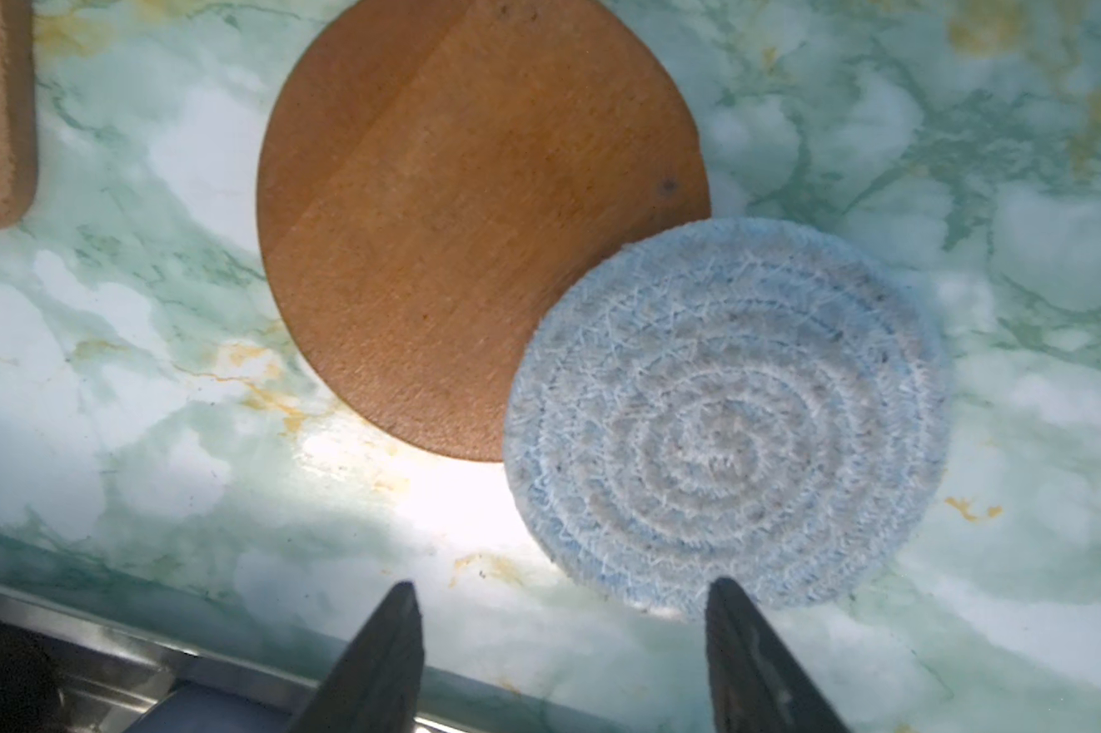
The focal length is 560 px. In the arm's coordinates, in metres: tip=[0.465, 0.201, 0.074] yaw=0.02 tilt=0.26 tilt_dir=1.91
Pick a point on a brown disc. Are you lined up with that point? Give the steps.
Brown disc: pixel (480, 145)
Where the gripper would land: (565, 476)
Error right in the picture ~ -0.021 m
Error up in the picture ~ 0.073 m
Picture right, in the arm's axes = (cos(yaw), sin(yaw)) = (cos(0.02), sin(0.02)) = (1.000, 0.020)
Picture up, in the arm's axes = (-sin(yaw), cos(yaw)) = (-0.020, 1.000)
Move = error right * picture right + error up * picture up = -0.021 * (1.000, 0.020) + 0.073 * (-0.020, 1.000) = (-0.022, 0.073) m
Goal = tip + move = (0.465, 0.201) + (-0.022, 0.073) = (0.443, 0.274) m
Distance to move = sqrt((-0.022)**2 + 0.073**2) = 0.076 m
Lined up (within 0.02 m)? 0.076 >= 0.02, so no
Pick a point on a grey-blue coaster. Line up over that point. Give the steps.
Grey-blue coaster: pixel (730, 404)
Where the gripper would land: (565, 476)
Error right in the picture ~ 0.038 m
Error up in the picture ~ 0.018 m
Picture right, in the arm's axes = (cos(yaw), sin(yaw)) = (cos(0.02), sin(0.02)) = (1.000, 0.020)
Picture up, in the arm's axes = (-sin(yaw), cos(yaw)) = (-0.020, 1.000)
Move = error right * picture right + error up * picture up = 0.038 * (1.000, 0.020) + 0.018 * (-0.020, 1.000) = (0.038, 0.019) m
Goal = tip + move = (0.465, 0.201) + (0.038, 0.019) = (0.503, 0.220) m
Distance to move = sqrt(0.038**2 + 0.019**2) = 0.042 m
Lined up to begin with (within 0.02 m)? 0.042 >= 0.02, so no
